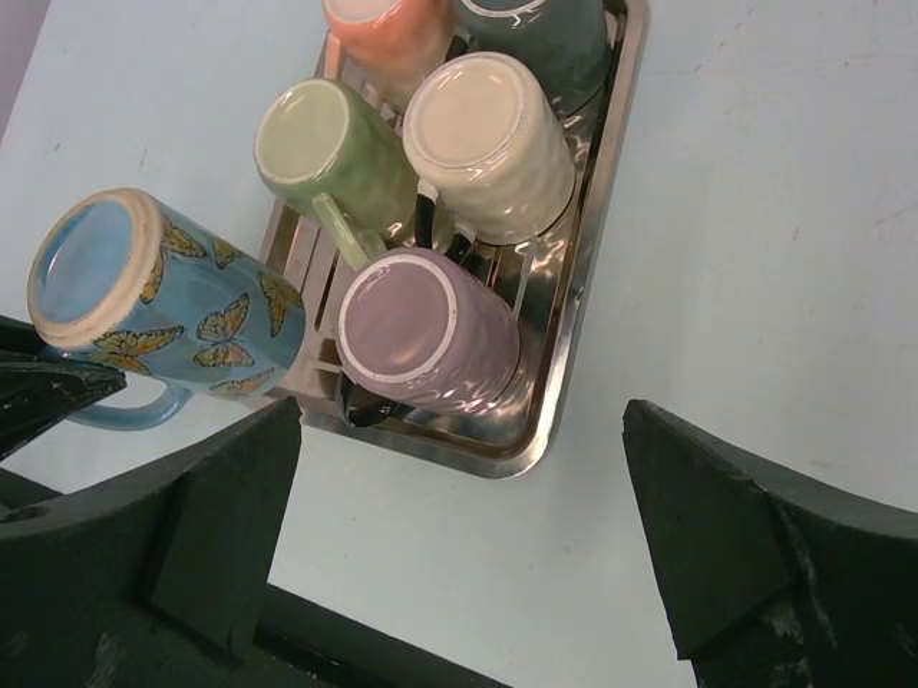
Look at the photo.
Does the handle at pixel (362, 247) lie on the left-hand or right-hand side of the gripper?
Left
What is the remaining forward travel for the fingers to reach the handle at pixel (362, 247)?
19.5 cm
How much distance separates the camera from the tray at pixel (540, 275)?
36.0 cm
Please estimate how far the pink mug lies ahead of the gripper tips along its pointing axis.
28.8 cm
